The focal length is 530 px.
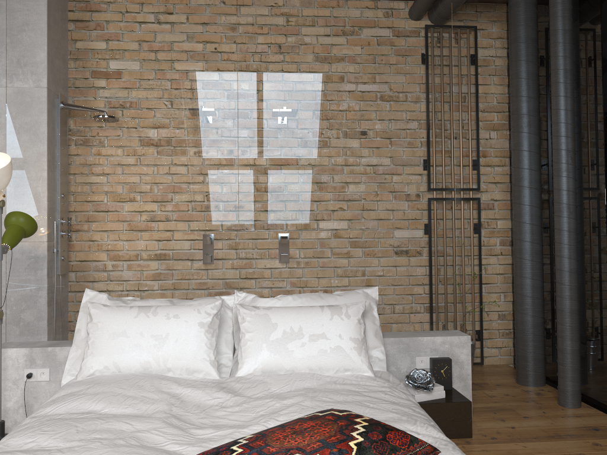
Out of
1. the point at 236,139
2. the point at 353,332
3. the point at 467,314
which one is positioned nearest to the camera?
the point at 353,332

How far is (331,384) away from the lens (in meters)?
2.52

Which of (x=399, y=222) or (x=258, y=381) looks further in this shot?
(x=399, y=222)

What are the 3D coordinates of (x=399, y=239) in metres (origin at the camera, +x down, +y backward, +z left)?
(0.07, -3.40, -0.62)

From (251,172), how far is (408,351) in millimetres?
1470

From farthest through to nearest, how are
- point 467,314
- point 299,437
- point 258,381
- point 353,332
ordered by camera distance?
point 467,314 > point 353,332 > point 258,381 > point 299,437

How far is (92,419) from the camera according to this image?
2.02 metres

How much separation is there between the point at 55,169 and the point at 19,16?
97cm

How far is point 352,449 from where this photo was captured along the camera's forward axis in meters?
1.47

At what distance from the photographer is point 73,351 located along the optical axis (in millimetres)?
2824

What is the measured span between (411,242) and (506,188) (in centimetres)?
163

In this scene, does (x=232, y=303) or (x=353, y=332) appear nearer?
(x=353, y=332)

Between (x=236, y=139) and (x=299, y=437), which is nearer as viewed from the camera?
(x=299, y=437)

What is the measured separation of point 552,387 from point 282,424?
292 cm

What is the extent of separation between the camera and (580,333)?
359cm

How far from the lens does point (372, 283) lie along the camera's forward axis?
3.38 metres

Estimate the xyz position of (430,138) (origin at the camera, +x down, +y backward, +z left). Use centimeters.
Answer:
(-58, -344, -83)

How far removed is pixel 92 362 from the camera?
261 centimetres

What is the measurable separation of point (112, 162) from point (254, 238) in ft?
3.28

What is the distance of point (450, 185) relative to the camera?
344 cm

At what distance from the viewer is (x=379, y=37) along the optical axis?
3.42 metres

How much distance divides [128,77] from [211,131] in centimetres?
62

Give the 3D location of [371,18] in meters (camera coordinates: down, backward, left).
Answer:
(-1.36, -3.42, -0.45)
